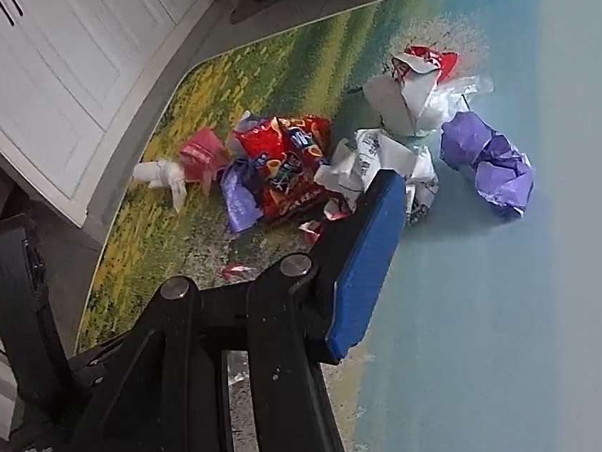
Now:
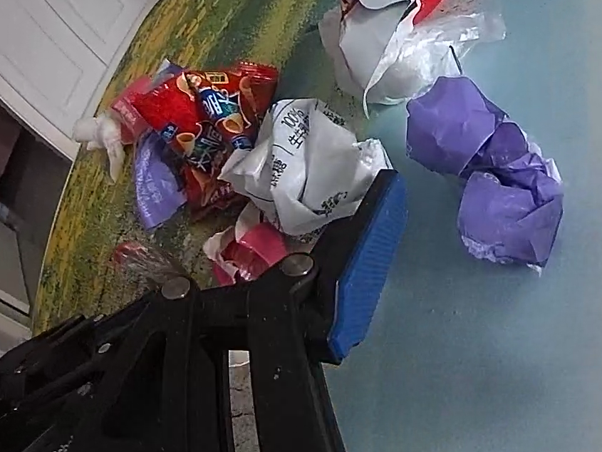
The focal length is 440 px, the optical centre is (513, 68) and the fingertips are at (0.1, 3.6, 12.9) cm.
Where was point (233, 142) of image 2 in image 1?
[317, 162]
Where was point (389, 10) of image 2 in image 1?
[430, 73]
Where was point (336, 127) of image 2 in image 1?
[396, 143]
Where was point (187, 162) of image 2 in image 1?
[268, 184]
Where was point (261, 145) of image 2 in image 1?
[343, 160]
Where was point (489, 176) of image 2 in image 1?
[489, 164]
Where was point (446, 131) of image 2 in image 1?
[466, 139]
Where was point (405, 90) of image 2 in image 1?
[433, 124]
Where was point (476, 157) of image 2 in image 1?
[481, 153]
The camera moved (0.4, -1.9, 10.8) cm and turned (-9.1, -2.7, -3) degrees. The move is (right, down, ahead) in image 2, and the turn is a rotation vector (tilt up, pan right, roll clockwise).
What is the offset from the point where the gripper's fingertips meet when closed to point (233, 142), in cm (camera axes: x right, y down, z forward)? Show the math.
In image 1: (317, 162)
Lens distortion: too large to triangulate
Estimated depth ≈ 15.4 cm
Right of the camera ≈ -11.6 cm
Down from the camera ≈ 3.1 cm
Offset = (right, down, depth) − fingertips = (-11.6, 3.1, 15.4) − (0.1, 3.6, 12.9) = (-11.7, -0.5, 2.5) cm
Is that point where the fingertips would close? no
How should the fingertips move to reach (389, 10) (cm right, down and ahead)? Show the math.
In image 1: (430, 73)
Lens distortion: small
With the camera's turn undone = (430, 73) rotated by (9.1, 2.7, 3) degrees = (452, -1)
Disparity in x = 452 − 389 = 63 px
Pixels from centre = 452 − 513 = -61 px
Depth = (focal length × move right − pixels from centre × move ahead) / disparity = (440 × 0.4 − (-61) × 10.8) / 63 = (176 − (-658.8)) / 63 = 834.8 / 63 = 13.3 cm
Right of the camera ≈ -3.9 cm
Down from the camera ≈ -1.8 cm
Offset = (right, down, depth) − fingertips = (-3.9, -1.8, 13.3) − (0.1, 3.6, 12.9) = (-4.0, -5.4, 0.4) cm
Is that point where the fingertips would close? no
